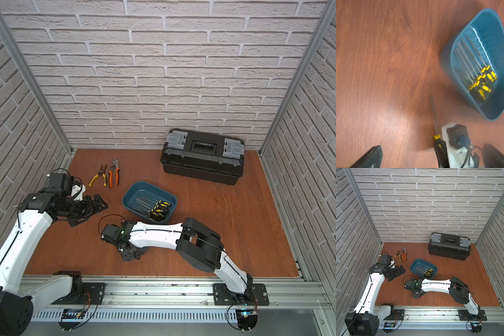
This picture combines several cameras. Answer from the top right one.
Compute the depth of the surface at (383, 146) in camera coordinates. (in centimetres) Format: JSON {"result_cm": 25.9}
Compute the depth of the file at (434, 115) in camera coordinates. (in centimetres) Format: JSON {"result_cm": 29.0}
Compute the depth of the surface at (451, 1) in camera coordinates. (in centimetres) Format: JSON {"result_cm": 25.7}
